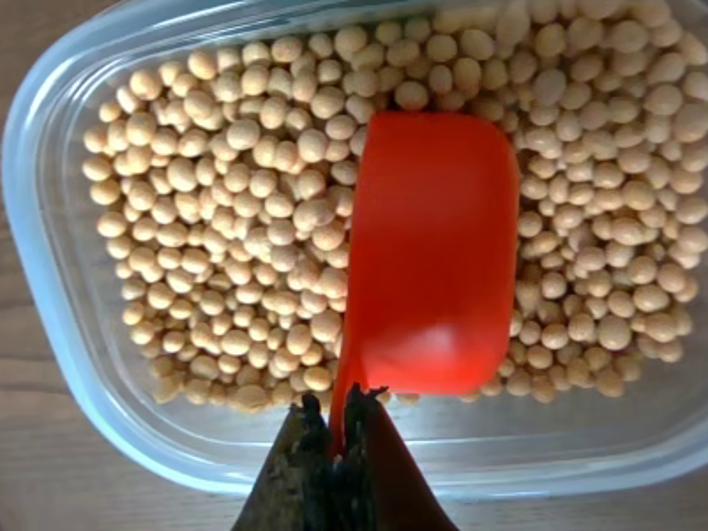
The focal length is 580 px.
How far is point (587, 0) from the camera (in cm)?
11.0
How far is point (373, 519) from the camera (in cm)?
6.0
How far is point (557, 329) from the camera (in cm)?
13.8
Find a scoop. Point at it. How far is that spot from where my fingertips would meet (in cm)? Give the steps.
Where the fingertips would meet: at (316, 452), depth ≈ 9.5 cm
Scoop: at (431, 270), depth ≈ 10.4 cm
Ahead = object depth - fingertip depth = 10.4 - 9.5 = 0.9 cm
Right of the fingertips ≈ 2.1 cm
Down from the fingertips ≈ -3.0 cm
Distance = √(ahead² + right² + down²) = √(0.9² + 2.1² + (-3.0)²) = 3.8 cm
